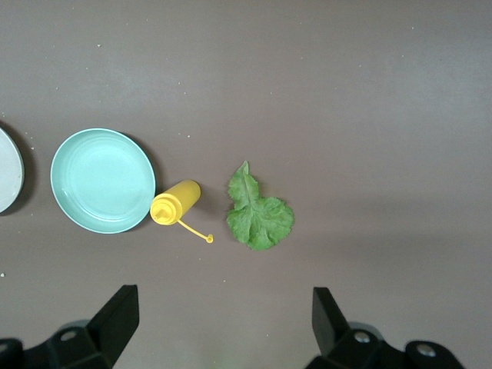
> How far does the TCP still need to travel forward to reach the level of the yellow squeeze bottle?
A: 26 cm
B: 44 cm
A
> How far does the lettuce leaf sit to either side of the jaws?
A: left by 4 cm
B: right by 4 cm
B
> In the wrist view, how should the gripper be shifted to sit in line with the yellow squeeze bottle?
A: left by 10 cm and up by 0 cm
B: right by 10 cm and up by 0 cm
A
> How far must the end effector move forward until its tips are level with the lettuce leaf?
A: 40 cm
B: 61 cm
A
